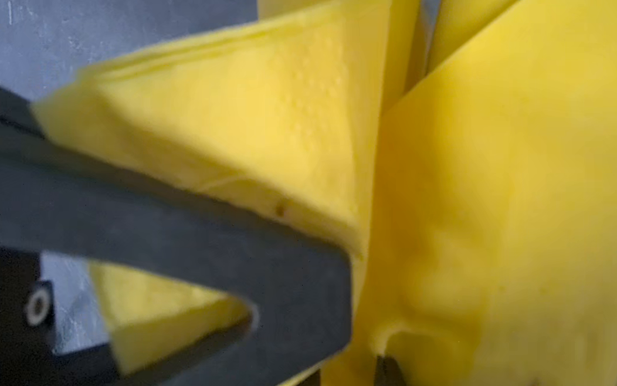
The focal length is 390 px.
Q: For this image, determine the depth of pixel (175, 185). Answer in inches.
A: 2.5
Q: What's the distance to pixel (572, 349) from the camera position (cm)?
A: 7.0
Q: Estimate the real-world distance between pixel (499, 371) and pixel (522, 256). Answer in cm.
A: 2.3
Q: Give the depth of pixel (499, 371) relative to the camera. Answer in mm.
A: 78
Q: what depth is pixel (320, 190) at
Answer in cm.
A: 6.2
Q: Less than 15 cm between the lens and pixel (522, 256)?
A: yes
